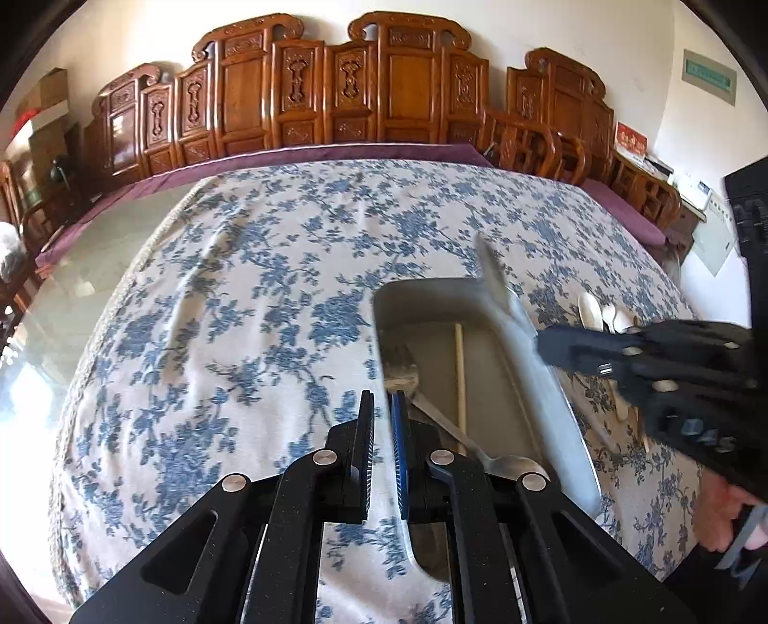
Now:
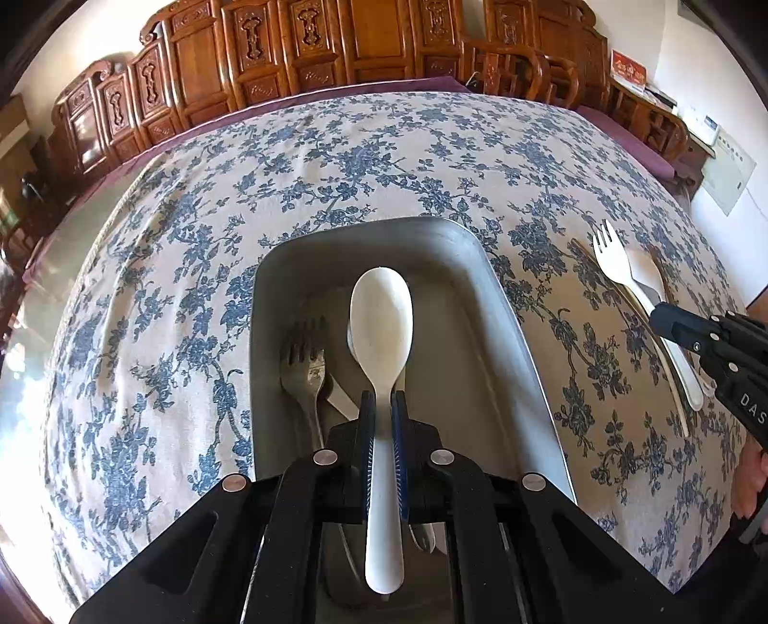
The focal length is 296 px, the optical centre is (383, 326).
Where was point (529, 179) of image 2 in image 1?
[542, 253]
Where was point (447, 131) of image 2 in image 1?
[477, 206]
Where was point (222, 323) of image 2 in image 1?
[310, 338]
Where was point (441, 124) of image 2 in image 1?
[473, 198]
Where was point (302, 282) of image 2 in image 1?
[391, 314]
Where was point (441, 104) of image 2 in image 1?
[471, 179]
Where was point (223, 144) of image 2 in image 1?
[281, 183]
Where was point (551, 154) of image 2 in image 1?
[559, 231]
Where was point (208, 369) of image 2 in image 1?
[300, 374]
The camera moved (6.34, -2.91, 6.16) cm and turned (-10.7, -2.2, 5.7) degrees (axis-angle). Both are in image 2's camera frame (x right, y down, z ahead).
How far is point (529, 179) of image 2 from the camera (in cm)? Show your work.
In image 1: (542, 253)
Lens distortion: too large to triangulate
Estimated depth ≈ 27.2 cm
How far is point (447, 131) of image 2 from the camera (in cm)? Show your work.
In image 1: (477, 206)
Lens distortion: too large to triangulate
Estimated depth ≈ 33.5 cm
